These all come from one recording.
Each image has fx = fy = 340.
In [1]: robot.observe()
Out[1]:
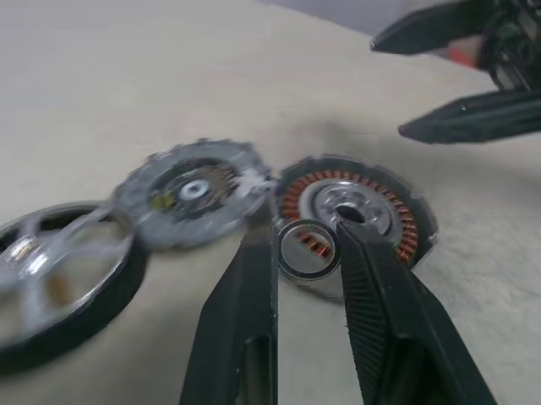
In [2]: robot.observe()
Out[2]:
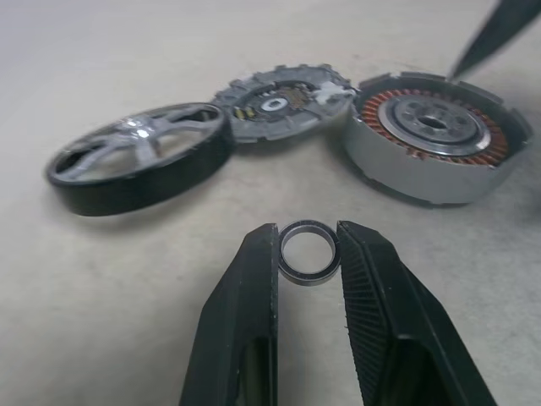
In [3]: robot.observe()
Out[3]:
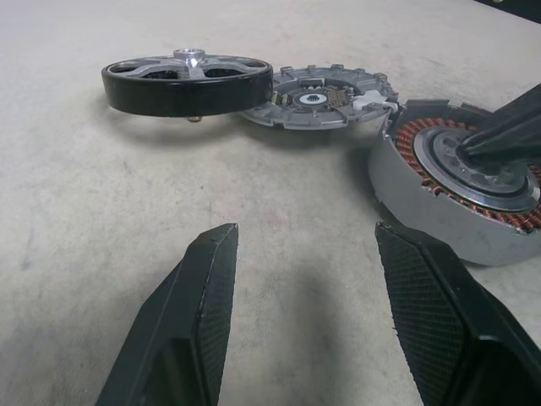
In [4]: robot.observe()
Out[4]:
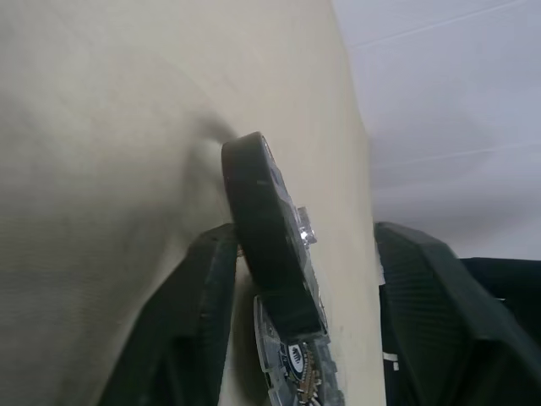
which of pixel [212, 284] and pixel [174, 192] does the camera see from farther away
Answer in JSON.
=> {"value": "pixel [174, 192]"}
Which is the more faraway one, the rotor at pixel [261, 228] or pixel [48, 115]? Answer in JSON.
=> {"value": "rotor at pixel [261, 228]"}
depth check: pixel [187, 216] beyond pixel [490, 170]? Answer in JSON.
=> {"value": false}
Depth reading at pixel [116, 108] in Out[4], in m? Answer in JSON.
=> {"value_m": 0.096}
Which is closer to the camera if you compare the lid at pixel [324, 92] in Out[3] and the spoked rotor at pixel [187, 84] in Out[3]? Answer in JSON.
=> {"value": "spoked rotor"}
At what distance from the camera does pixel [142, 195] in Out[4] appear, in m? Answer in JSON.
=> {"value_m": 0.099}
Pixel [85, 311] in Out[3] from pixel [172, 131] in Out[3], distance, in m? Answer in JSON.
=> {"value_m": 0.103}
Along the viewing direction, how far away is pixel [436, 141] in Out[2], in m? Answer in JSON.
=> {"value_m": 0.169}
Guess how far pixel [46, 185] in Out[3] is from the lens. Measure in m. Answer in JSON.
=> {"value_m": 0.139}
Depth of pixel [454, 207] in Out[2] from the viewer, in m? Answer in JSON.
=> {"value_m": 0.173}
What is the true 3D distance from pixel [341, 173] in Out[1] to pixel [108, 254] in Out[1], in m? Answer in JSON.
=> {"value_m": 0.135}
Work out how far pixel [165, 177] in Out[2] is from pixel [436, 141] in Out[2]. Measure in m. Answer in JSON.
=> {"value_m": 0.133}
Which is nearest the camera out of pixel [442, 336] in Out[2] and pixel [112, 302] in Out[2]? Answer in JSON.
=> {"value": "pixel [442, 336] in Out[2]"}
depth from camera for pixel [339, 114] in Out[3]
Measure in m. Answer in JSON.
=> {"value_m": 0.173}
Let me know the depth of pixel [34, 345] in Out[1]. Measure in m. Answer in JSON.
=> {"value_m": 0.127}
